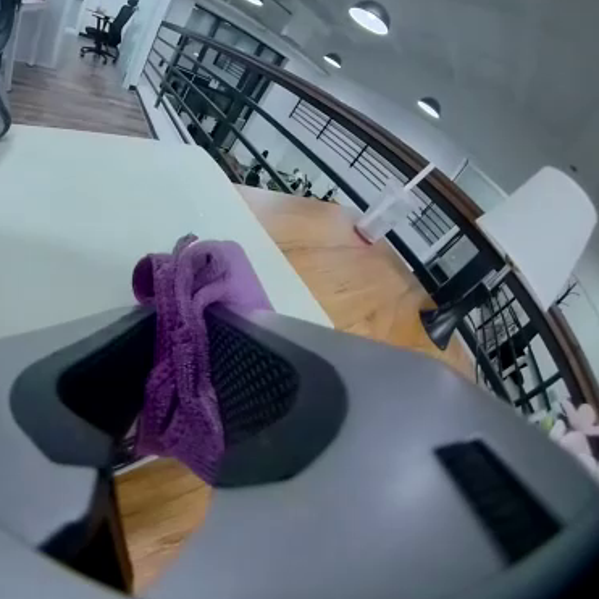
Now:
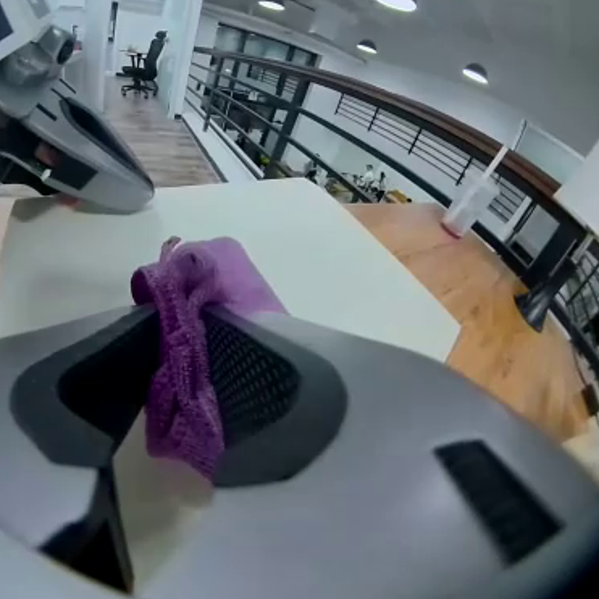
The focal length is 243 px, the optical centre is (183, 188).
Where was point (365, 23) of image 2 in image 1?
[336, 37]
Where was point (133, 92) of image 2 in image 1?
[92, 55]
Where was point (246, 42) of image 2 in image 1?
[218, 29]
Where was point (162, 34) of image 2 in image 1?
[133, 2]
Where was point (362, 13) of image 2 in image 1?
[336, 27]
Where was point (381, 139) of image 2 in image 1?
[327, 149]
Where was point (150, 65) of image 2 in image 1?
[115, 31]
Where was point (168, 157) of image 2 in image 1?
[112, 126]
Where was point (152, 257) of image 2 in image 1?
out of view
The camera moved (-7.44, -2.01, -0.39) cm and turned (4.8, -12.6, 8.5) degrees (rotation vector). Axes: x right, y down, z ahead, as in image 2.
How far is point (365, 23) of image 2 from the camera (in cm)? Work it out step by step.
Same point in image 1: (336, 37)
Lens distortion: too large to triangulate
Depth by eye: about 444.9 cm
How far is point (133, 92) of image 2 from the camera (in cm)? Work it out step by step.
Same point in image 1: (92, 55)
Lens distortion: too large to triangulate
Depth by eye: about 433.9 cm
